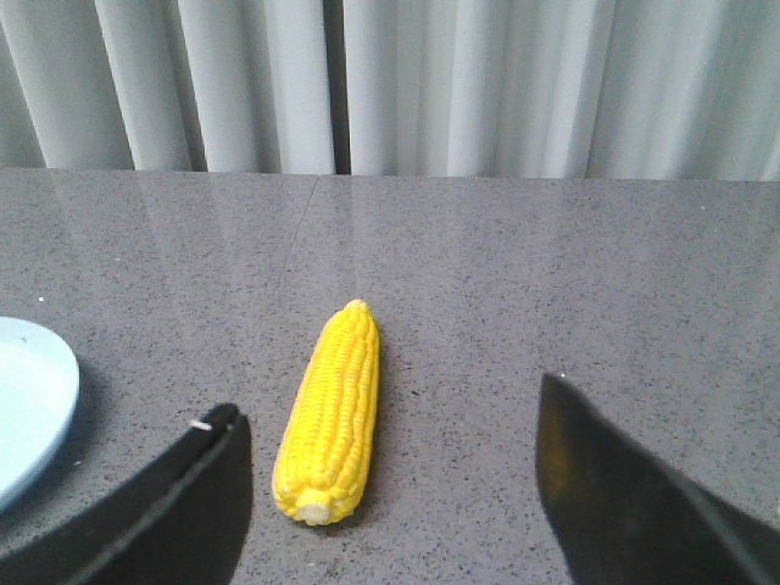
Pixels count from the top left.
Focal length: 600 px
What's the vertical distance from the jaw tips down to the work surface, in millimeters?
The tips are 202 millimetres up.
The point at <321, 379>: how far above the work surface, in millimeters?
It's 46 millimetres up.
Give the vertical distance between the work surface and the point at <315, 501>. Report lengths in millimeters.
It's 33 millimetres up.
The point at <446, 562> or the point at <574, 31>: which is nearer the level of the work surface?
It's the point at <446, 562>.
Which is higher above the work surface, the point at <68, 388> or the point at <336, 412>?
It's the point at <336, 412>.
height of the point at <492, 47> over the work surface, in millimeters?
It's 143 millimetres up.
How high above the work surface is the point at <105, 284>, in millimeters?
It's 0 millimetres up.
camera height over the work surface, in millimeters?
It's 294 millimetres up.
